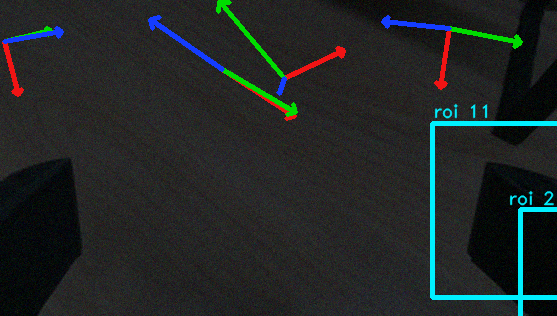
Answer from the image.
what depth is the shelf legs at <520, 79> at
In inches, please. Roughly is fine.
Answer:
10
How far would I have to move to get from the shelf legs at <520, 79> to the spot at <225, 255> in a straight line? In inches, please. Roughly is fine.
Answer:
8
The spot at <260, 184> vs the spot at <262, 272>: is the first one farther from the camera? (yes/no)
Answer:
Yes
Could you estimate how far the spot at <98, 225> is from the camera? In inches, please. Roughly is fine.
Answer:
5
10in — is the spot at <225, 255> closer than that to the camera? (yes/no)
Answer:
Yes
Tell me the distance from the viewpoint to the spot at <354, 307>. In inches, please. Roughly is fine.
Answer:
5
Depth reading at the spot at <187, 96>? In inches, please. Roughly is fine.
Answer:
7
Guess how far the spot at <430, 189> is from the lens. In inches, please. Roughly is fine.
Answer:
7
